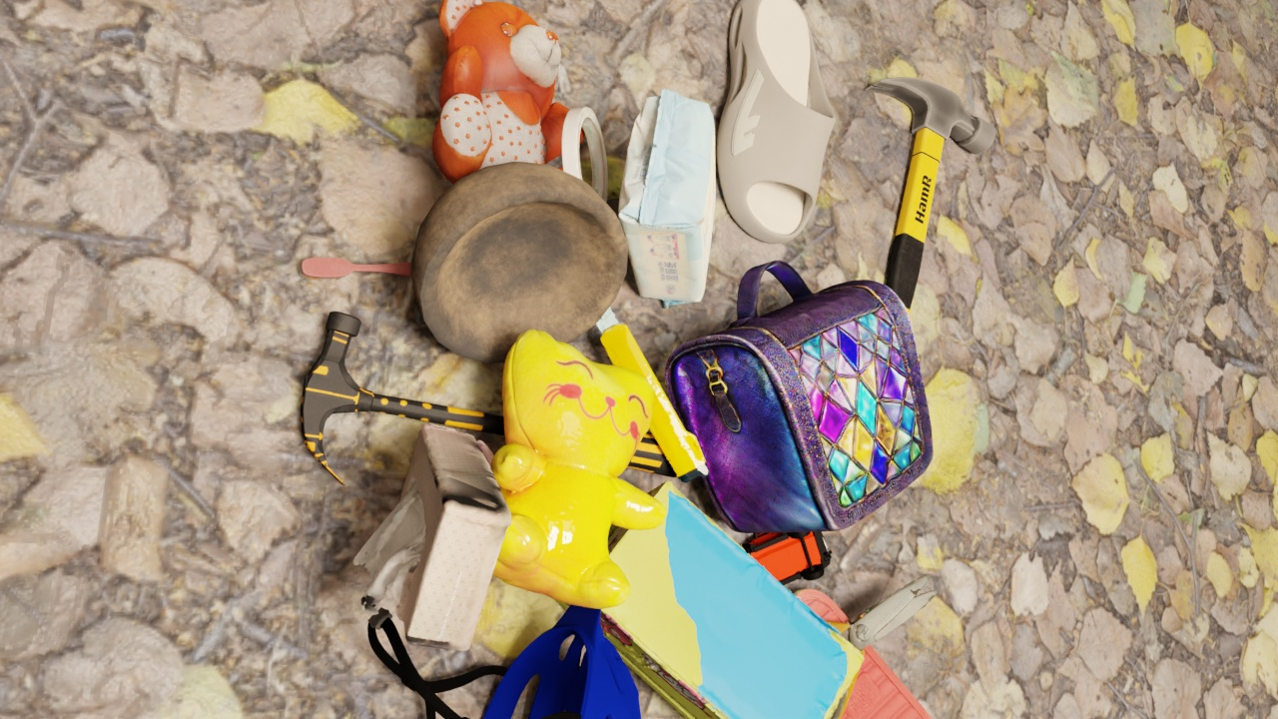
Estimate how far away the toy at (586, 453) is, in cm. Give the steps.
Edge pixels: (593, 361), (564, 604)
Actual size ≈ 17.9 cm
Apparent size = √((593 − 564)² + (604 − 361)²) = 245 px
Focal length ≈ 920 px
Depth = focal length × actual size / apparent size = 920 × 17.9 / 245 = 67.2 cm
